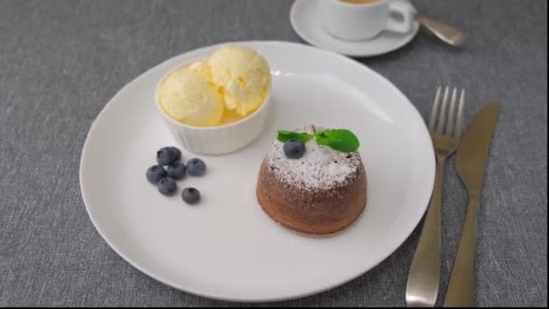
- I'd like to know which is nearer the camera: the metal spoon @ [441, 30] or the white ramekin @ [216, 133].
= white ramekin
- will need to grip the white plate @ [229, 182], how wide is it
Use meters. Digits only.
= 0.254
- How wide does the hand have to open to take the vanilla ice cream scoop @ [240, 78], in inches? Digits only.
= 2.1
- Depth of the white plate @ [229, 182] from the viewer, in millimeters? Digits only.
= 556
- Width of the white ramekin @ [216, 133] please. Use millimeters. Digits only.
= 73
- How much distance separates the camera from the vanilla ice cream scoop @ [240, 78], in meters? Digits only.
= 0.556
